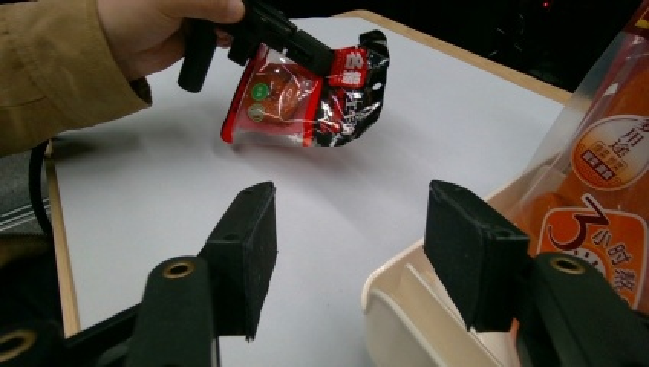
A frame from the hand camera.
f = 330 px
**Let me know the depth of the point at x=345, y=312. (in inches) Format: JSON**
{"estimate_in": 8.5}

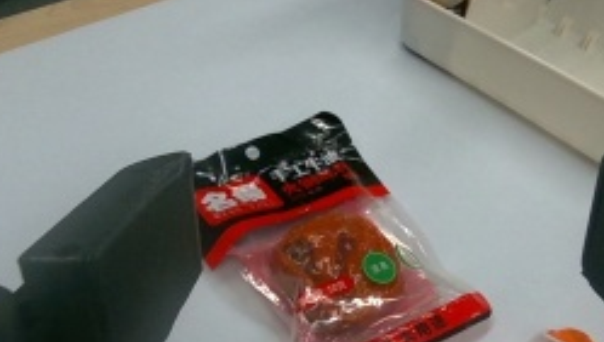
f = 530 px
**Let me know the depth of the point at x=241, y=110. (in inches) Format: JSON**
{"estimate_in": 13.8}

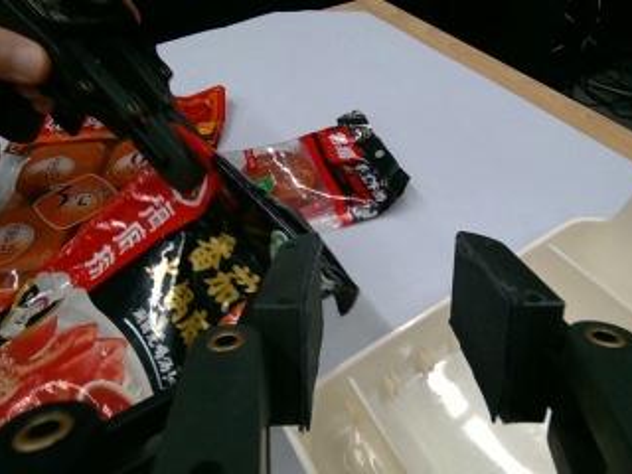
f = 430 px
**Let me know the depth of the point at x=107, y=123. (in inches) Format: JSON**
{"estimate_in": 9.2}

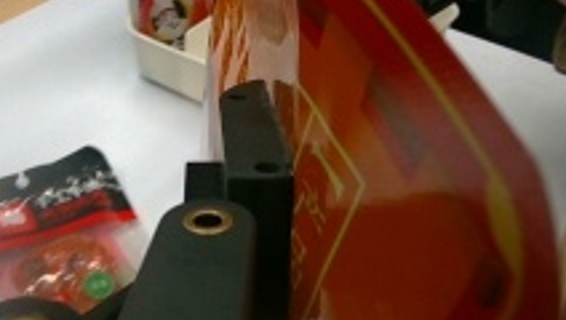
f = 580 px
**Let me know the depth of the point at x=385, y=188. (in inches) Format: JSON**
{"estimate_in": 2.7}

